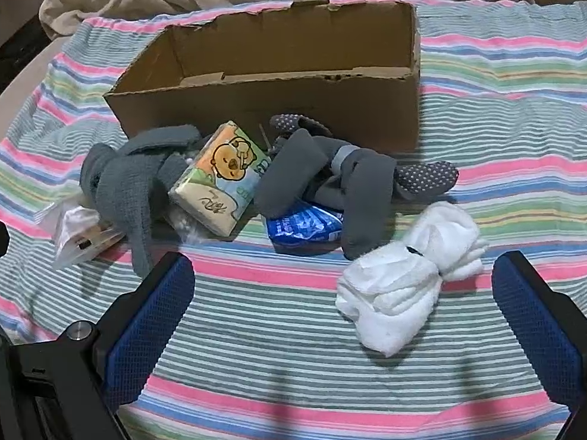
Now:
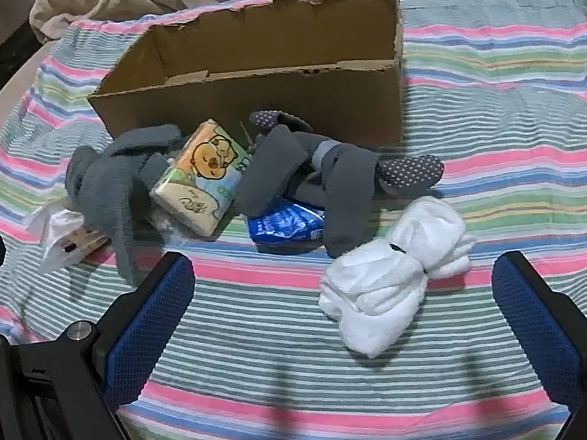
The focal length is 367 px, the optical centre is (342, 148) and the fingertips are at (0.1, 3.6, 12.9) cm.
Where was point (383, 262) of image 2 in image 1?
[400, 264]
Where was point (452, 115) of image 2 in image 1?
[465, 123]
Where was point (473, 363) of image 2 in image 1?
[482, 363]
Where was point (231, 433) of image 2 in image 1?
[244, 430]
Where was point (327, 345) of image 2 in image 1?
[343, 344]
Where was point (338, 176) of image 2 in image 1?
[356, 181]
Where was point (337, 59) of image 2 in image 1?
[353, 65]
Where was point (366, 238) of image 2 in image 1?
[383, 240]
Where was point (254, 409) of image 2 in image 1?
[267, 407]
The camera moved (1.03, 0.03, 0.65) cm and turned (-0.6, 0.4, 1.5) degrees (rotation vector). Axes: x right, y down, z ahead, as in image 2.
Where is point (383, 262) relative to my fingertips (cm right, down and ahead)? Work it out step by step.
Match in image 1: (400, 264)
Lens distortion: too large to triangulate
Estimated depth: about 18.4 cm
Right of the camera: about 2.1 cm
Down from the camera: about 6.0 cm
From the fingertips = (right, down, depth) - fingertips = (2.1, 6.0, 18.4) - (0.1, 3.6, 12.9) = (2.0, 2.4, 5.5) cm
Would closing now pinch that exact spot? no
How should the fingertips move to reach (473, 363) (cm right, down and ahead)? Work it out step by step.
Match in image 1: (482, 363)
Lens distortion: too large to triangulate
Estimated depth: about 17.1 cm
Right of the camera: about 7.4 cm
Down from the camera: about 12.1 cm
From the fingertips = (right, down, depth) - fingertips = (7.4, 12.1, 17.1) - (0.1, 3.6, 12.9) = (7.3, 8.5, 4.2) cm
Would closing now pinch that exact spot? no
